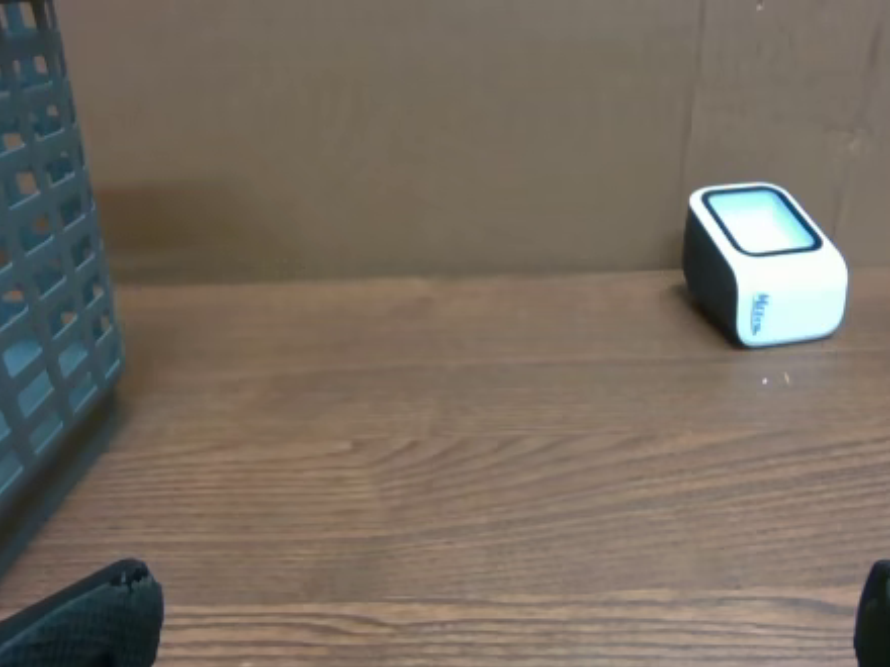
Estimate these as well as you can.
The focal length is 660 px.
Check whether the width of the white barcode scanner at <765, 269> is under 20 cm.
A) No B) Yes
Answer:
B
What depth would a depth sensor at the camera report for the white barcode scanner at <765, 269>?
A) 47.3 cm B) 88.6 cm
Answer:
A
